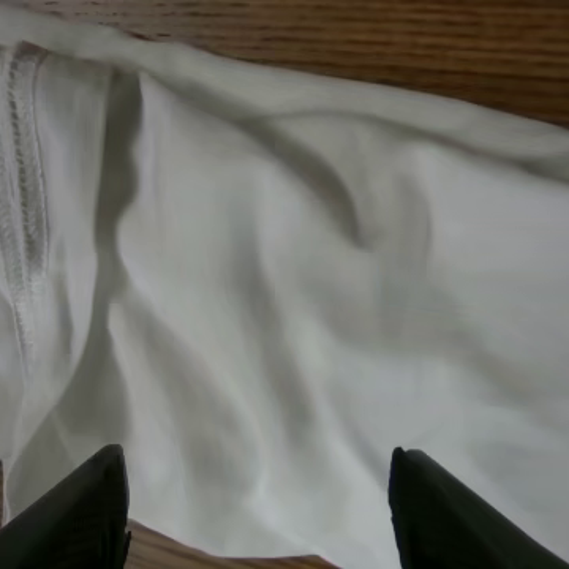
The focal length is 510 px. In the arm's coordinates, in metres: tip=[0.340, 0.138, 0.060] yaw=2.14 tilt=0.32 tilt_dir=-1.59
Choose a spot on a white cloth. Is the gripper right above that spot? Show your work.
White cloth: at (286, 271)
Going straight down, the gripper lands at: (325, 351)
Error right in the picture ≈ -0.012 m
Error up in the picture ≈ 0.023 m
Picture right, in the arm's axes = (cos(yaw), sin(yaw)) = (cos(2.14), sin(2.14)) = (-0.539, 0.842)
Picture up, in the arm's axes = (-sin(yaw), cos(yaw)) = (-0.842, -0.539)
Move = error right × picture right + error up × picture up = -0.012 × (-0.539, 0.842) + 0.023 × (-0.842, -0.539) = (-0.013, -0.023) m
New position = tip + move = (0.340, 0.138) + (-0.013, -0.023) = (0.327, 0.115) m
Length of the move = √((-0.013)² + (-0.023)²) = 0.026 m
Lined up (within 0.02 m)? 0.026 ≥ 0.02, so no
